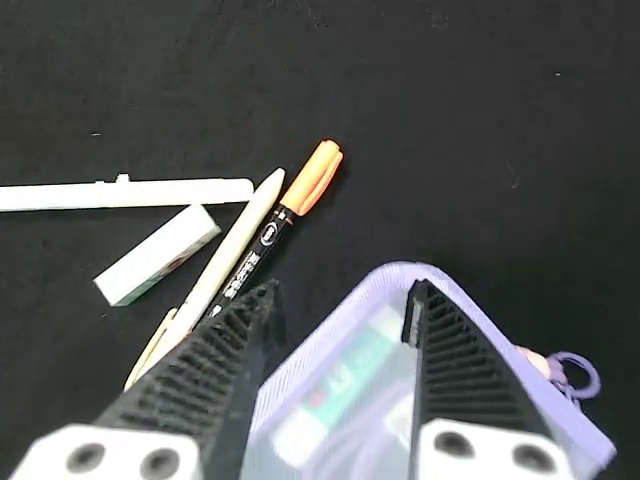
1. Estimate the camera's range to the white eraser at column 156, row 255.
21.8 cm
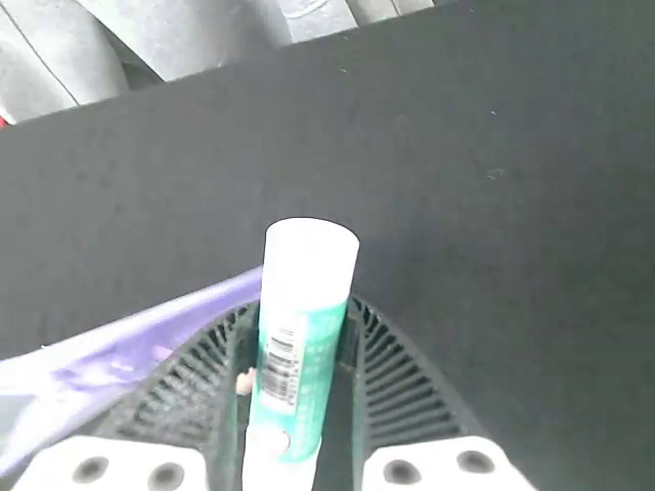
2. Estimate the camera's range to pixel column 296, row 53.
43.5 cm
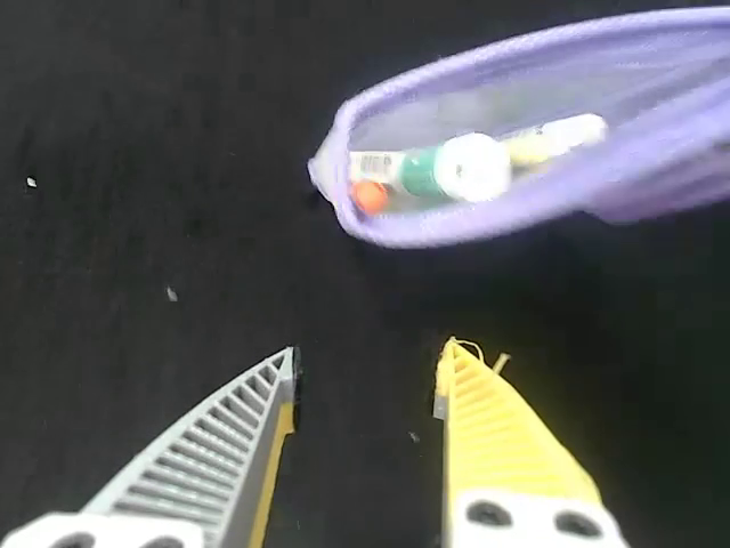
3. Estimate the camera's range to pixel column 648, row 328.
31.5 cm
